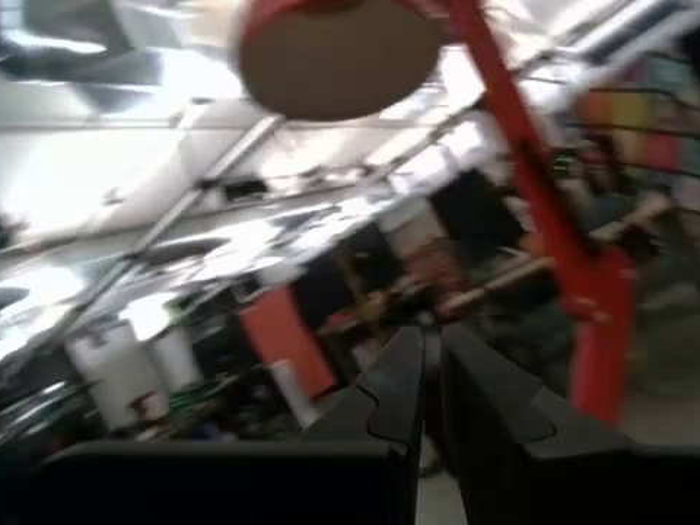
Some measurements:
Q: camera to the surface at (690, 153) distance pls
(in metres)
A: 3.36 metres
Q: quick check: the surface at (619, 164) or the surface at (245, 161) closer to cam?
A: the surface at (619, 164)
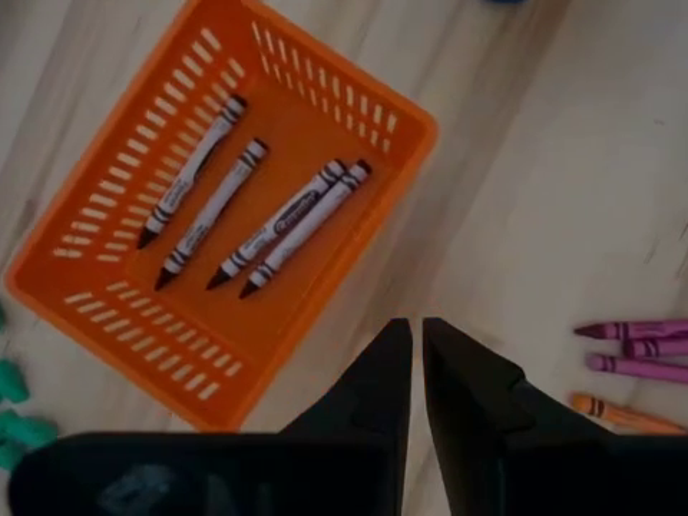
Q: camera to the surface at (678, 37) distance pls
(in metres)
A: 0.22 metres
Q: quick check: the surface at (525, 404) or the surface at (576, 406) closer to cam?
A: the surface at (525, 404)
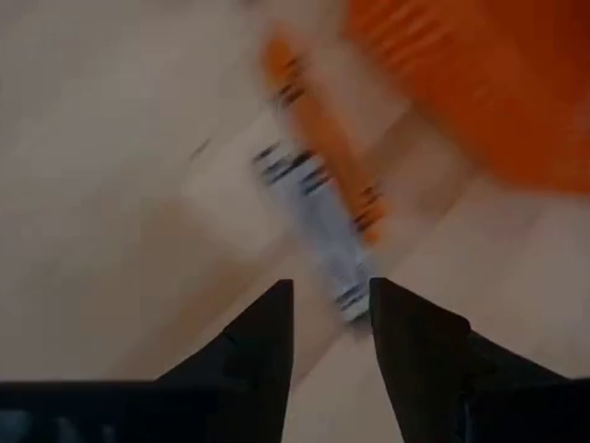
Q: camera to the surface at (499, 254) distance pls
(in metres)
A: 0.20 metres
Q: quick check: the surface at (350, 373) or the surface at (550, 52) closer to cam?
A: the surface at (350, 373)
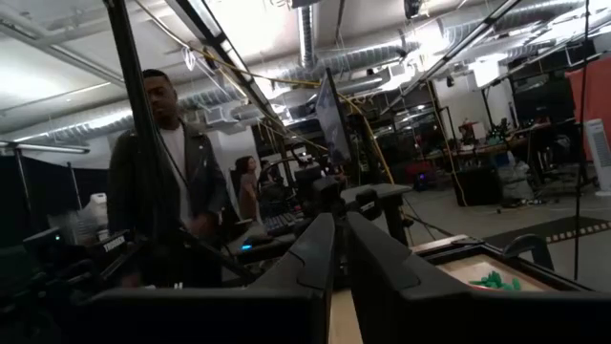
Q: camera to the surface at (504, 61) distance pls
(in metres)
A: 4.43 metres
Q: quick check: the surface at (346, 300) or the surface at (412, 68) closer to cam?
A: the surface at (346, 300)
